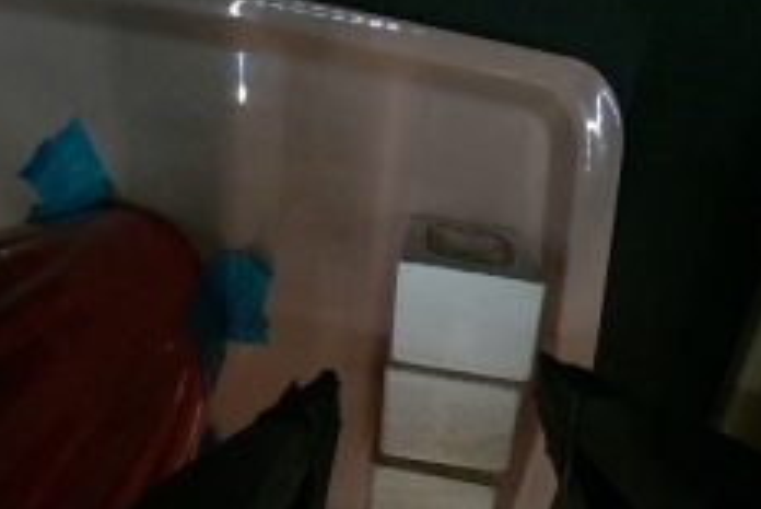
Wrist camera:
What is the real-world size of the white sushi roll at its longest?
35mm
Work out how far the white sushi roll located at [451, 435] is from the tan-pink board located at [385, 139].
67mm
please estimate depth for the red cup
108mm
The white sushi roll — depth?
142mm
